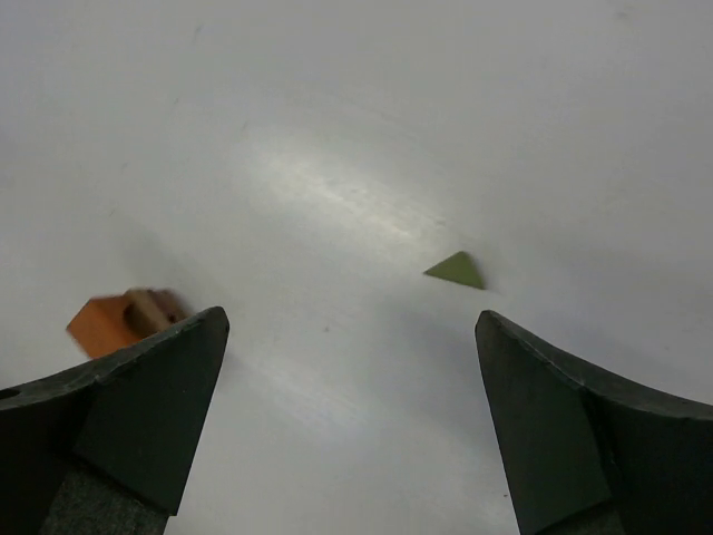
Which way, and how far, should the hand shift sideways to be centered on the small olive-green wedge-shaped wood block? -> That's 6.8 cm right.
